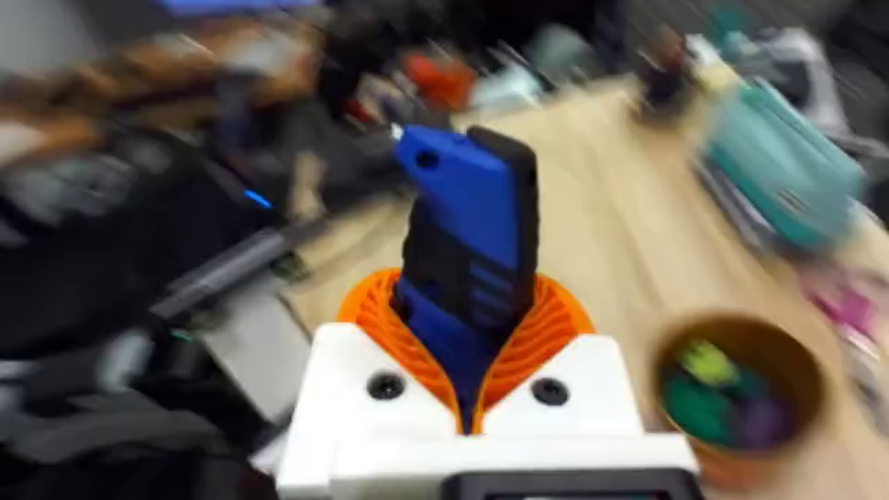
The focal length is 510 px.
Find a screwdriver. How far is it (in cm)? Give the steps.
Location: (466, 238)
Endpoints: (401, 278), (534, 282)
Apparent span = sqrt((534 - 401)^2 + (282 - 278)^2) = 133 px
True span ≈ 4.3 cm
Depth = focal length * true span / apparent span = 510 * 4.3 / 133 = 16.5 cm
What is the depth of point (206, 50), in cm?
162.9
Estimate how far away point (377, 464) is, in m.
0.097
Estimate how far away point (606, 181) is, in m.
0.753
